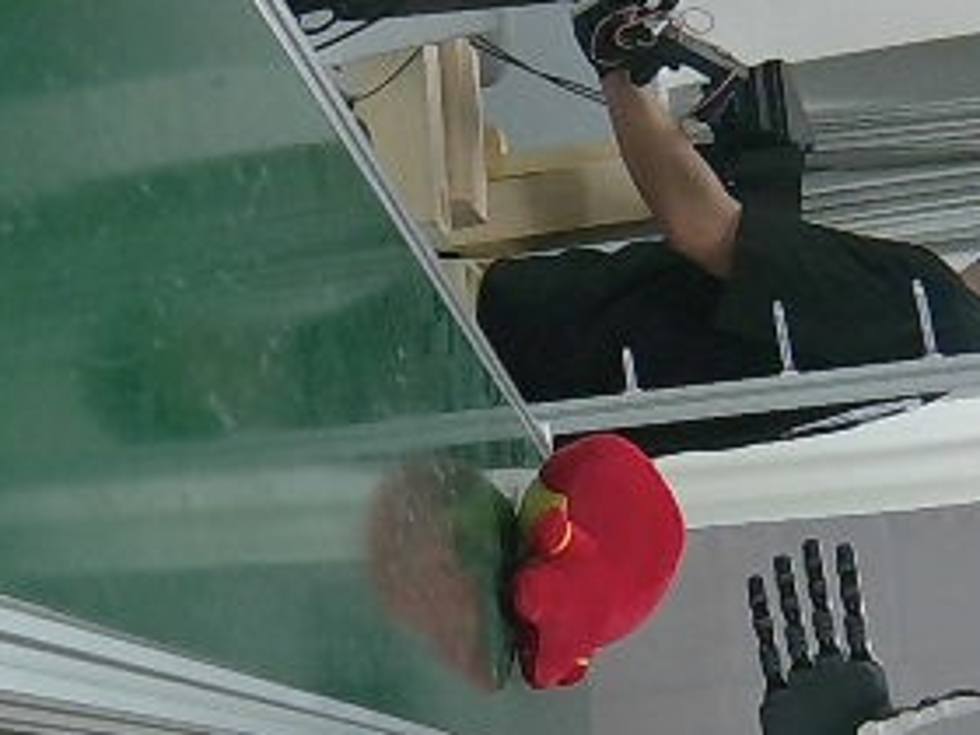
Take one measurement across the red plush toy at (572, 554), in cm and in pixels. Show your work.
Physical size ≈ 11.5 cm
Endpoints: (521, 504), (638, 620)
Apparent size = sqrt((638 - 521)^2 + (620 - 504)^2) = 165 px
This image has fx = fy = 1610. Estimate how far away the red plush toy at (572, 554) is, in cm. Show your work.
Depth = focal length * physical size / apparent size = 1610 * 11.5 / 165 = 112.2 cm
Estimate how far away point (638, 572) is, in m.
1.114
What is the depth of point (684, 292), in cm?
201.0
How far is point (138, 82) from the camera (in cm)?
45.5
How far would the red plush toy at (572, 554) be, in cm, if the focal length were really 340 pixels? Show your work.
Depth = focal length * physical size / apparent size = 340 * 11.5 / 165 = 23.7 cm
